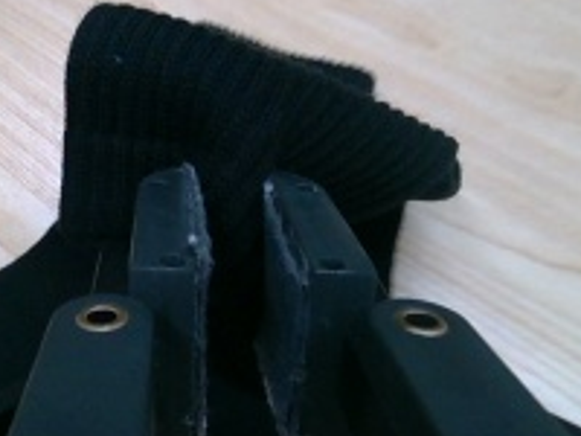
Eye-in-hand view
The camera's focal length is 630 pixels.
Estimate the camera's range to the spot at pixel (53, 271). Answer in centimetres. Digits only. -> 18.0
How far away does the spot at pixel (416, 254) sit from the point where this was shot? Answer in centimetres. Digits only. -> 20.4
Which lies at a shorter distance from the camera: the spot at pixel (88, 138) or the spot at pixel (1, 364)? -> spot at pixel (88, 138)
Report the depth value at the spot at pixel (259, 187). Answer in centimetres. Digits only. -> 10.3
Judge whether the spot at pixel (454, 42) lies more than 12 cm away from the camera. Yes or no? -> yes
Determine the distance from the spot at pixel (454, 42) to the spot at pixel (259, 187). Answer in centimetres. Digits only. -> 18.4
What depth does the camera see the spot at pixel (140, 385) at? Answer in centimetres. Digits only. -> 6.0
